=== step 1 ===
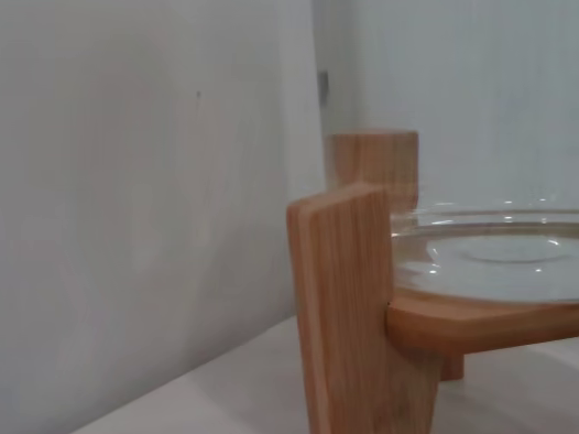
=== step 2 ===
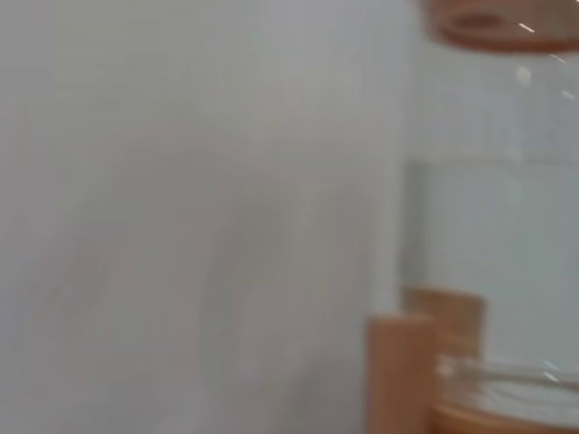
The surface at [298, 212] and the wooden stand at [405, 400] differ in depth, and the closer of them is the wooden stand at [405, 400].
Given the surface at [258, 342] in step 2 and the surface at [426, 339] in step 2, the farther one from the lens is the surface at [258, 342] in step 2.
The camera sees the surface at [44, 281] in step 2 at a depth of 39.3 cm.
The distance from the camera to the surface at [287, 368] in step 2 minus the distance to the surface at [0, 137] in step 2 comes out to 14.1 cm.
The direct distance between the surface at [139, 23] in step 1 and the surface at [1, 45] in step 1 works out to 7.7 cm.
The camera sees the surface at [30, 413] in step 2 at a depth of 39.6 cm.
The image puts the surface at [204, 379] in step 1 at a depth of 40.2 cm.
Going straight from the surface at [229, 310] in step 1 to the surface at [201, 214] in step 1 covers 7.1 cm.
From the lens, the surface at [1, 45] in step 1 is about 31.0 cm away.
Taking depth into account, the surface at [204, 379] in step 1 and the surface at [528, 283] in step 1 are 22.7 cm apart.
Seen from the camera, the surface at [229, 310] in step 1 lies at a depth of 44.3 cm.
